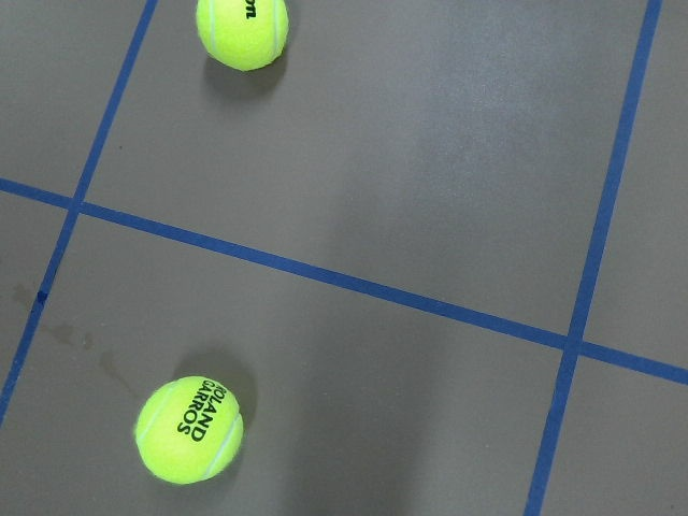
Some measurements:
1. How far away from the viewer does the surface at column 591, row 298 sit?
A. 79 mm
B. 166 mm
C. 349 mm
C
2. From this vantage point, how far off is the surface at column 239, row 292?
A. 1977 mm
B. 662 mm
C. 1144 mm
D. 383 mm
D
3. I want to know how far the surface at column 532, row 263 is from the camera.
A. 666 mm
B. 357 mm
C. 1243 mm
B
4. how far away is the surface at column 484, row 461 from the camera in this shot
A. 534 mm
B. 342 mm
B
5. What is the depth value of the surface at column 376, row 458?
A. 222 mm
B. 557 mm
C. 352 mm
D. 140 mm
C
